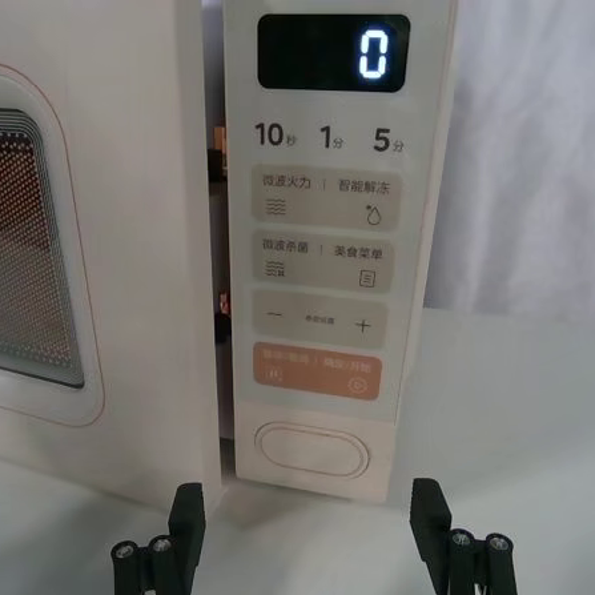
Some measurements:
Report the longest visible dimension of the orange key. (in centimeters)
Best guess, 5.9 cm.
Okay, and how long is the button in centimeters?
Around 5.7 cm long.
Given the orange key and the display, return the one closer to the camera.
The display, by the look of it.
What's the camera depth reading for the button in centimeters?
26.1 cm or so.
